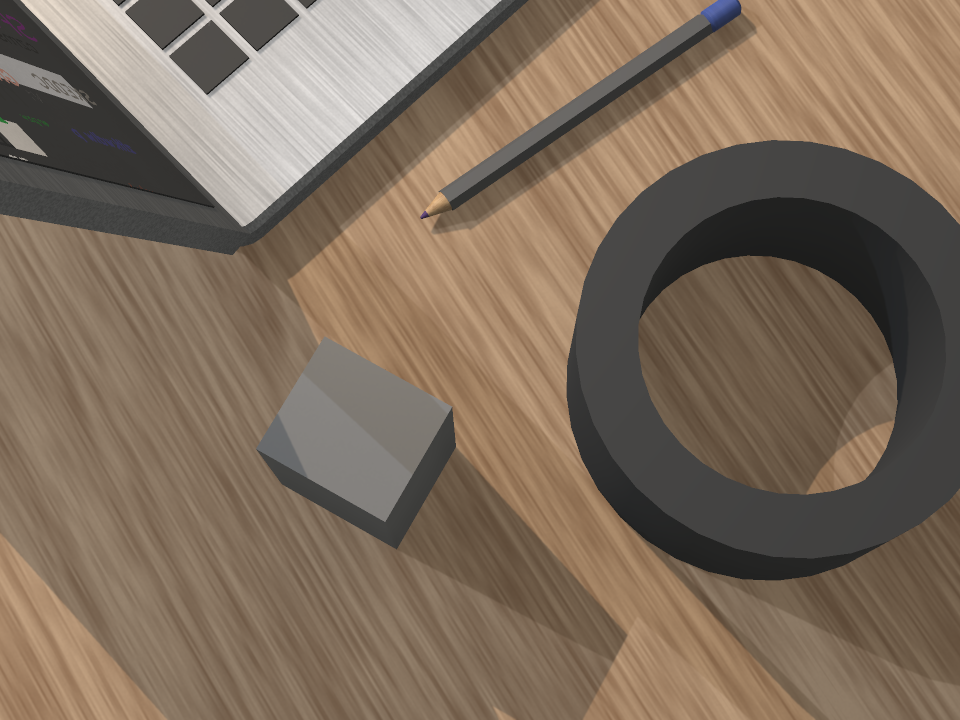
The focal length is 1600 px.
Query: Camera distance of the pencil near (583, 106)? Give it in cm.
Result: 45.4
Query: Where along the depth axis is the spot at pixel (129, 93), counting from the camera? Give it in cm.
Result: 44.9
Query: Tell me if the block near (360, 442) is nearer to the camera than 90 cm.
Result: Yep
